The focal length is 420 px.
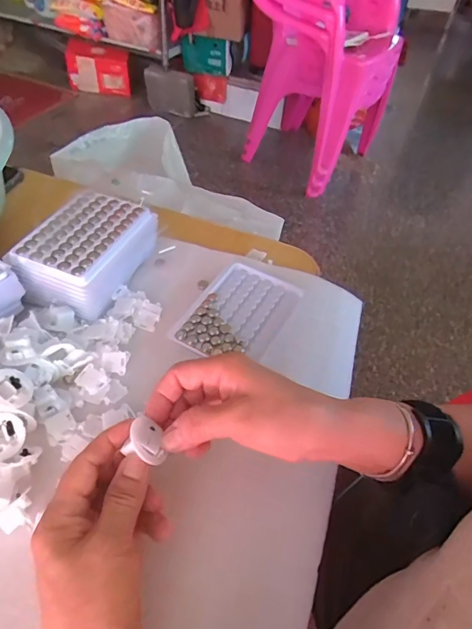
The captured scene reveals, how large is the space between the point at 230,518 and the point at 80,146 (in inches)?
26.82

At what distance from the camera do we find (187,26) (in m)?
2.19

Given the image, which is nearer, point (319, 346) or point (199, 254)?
point (319, 346)

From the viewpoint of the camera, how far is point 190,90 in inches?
95.21

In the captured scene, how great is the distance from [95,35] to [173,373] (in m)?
2.73

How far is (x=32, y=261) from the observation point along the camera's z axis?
1.270 ft

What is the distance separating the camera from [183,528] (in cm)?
30.1

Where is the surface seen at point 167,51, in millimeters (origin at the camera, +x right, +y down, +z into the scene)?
(-374, -1429, 2289)

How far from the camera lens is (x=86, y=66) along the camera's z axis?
2402 millimetres

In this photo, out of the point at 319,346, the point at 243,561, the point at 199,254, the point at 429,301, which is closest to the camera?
the point at 243,561

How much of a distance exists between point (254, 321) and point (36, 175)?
1.321 ft

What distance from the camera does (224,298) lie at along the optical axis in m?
0.44

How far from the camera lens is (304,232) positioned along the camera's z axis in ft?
5.70

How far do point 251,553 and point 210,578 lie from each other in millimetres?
33

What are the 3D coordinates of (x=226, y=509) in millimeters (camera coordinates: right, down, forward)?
(-7, 145, 314)

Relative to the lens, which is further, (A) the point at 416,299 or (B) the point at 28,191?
(A) the point at 416,299

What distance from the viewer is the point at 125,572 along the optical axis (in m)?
0.22

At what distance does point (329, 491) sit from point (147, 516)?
0.14 metres

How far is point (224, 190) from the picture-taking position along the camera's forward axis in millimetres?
1940

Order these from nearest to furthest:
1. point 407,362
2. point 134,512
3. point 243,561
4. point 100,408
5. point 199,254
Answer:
point 134,512
point 243,561
point 100,408
point 199,254
point 407,362

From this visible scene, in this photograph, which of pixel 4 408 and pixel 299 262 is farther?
pixel 299 262

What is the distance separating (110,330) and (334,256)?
145.8 cm

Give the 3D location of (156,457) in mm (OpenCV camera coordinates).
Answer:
(-51, 92, 272)
